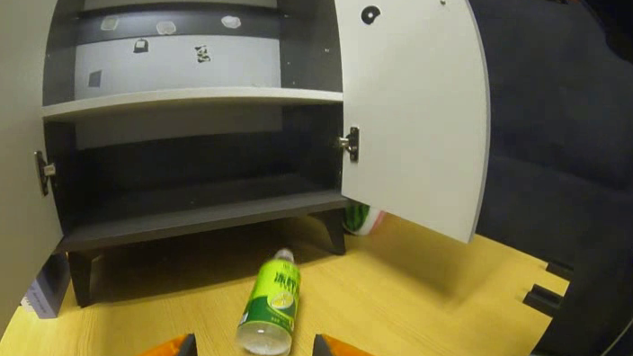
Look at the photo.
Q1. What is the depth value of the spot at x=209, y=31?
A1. 55.9 cm.

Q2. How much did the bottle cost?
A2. I can't tell from the photo.

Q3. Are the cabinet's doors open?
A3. Yes, they're open.

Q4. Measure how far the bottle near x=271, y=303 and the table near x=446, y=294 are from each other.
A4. 30.1 cm.

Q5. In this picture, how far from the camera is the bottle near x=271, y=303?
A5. 27.9 cm.

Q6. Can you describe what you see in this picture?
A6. A small cabinet with open doors and empty shelves stands on a light wooden surface, with a green-labelled bottle lying in front of it and two orange-tipped gripper fingers at the bottom edge.

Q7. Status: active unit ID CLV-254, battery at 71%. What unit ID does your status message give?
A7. The unit ID is CLV-254.

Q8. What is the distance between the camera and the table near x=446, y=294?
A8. 40.4 cm.

